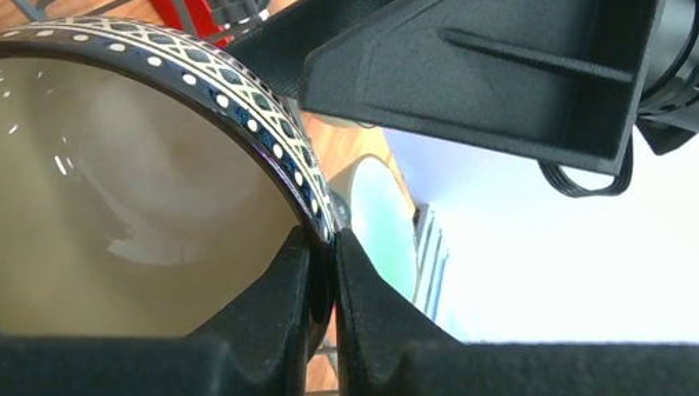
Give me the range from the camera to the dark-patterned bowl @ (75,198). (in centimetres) 17.7 cm
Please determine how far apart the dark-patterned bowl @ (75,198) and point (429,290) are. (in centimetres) 54.4 cm
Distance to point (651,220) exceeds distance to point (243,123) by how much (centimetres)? 58.3 cm
